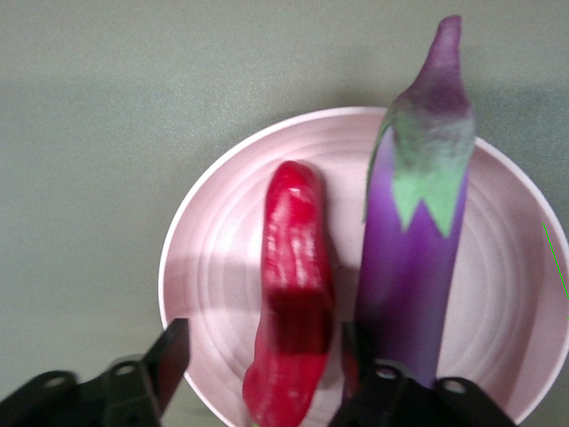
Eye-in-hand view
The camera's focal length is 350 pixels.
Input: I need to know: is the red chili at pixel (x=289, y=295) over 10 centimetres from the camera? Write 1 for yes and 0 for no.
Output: 1
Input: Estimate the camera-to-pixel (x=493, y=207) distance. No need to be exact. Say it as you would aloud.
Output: fifteen centimetres
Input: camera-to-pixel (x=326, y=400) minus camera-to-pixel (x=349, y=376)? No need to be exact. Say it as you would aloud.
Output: seven centimetres
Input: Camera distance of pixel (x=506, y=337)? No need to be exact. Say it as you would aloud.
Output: seventeen centimetres
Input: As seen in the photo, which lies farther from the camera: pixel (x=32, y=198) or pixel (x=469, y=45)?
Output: pixel (x=32, y=198)
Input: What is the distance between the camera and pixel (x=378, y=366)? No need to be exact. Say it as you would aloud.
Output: eleven centimetres
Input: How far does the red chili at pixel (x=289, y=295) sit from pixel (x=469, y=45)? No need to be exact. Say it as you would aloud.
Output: fourteen centimetres
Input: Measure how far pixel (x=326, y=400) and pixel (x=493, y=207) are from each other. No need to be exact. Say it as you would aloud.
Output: fourteen centimetres
